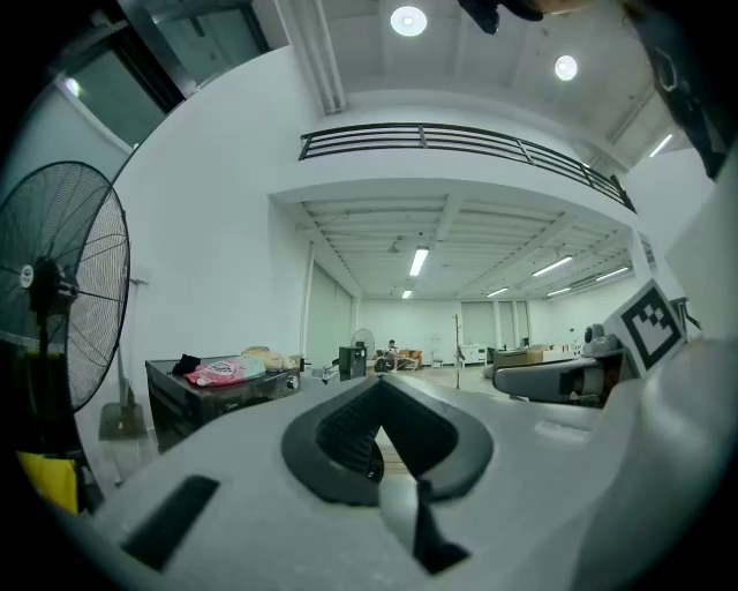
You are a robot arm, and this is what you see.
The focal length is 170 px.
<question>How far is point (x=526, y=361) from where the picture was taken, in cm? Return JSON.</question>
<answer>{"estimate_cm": 340.4}</answer>
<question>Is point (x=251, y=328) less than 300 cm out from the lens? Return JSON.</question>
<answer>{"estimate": true}</answer>
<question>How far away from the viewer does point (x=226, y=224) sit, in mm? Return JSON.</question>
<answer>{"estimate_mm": 1058}</answer>
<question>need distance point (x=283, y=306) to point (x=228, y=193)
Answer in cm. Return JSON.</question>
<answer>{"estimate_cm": 128.4}</answer>
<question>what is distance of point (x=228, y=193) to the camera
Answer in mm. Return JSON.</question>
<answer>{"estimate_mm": 1023}</answer>
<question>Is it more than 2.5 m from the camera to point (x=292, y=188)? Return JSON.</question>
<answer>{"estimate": false}</answer>
